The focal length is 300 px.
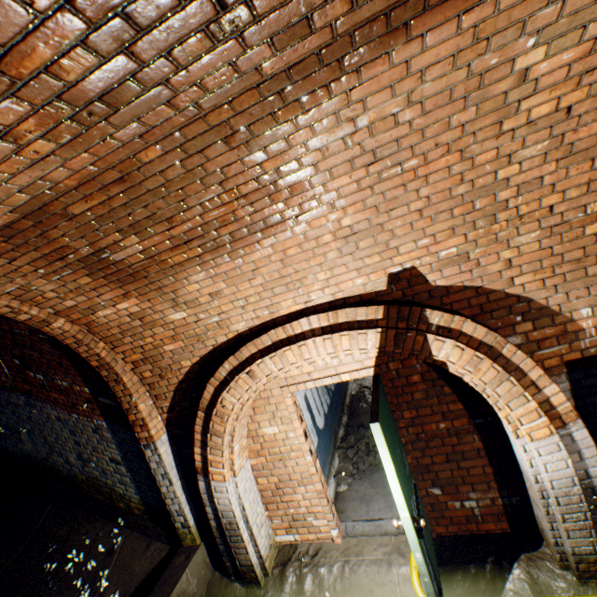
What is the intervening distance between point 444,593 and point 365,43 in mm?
4653

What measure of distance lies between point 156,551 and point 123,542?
1.72 ft

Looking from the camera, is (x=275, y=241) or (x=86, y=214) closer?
(x=86, y=214)

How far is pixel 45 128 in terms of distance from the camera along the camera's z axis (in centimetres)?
112

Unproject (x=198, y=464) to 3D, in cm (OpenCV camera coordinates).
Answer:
(-124, 205, 370)

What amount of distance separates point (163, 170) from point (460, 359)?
9.09 ft

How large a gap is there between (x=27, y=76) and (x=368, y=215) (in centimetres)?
204

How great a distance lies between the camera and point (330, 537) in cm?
391

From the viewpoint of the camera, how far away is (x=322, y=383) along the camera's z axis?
3562 millimetres

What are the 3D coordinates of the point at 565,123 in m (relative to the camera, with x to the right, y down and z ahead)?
(1.72, -1.13, 1.92)

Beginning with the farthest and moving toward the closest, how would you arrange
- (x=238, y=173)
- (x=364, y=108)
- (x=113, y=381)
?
(x=113, y=381), (x=238, y=173), (x=364, y=108)

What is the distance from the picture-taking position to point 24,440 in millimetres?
4926

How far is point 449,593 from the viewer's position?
3033mm

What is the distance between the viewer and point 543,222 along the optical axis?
2.41 metres

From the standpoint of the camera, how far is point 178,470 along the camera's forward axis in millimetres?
4082

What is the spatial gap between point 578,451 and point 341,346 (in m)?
2.22

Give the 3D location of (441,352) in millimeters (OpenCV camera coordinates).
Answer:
(1301, 487, 2713)

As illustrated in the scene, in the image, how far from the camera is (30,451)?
494cm

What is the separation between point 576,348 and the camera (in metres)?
2.72

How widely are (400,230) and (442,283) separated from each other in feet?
2.28

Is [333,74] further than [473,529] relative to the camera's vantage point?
No

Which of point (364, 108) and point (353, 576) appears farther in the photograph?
point (353, 576)

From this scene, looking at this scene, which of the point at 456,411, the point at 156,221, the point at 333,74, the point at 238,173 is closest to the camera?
the point at 333,74
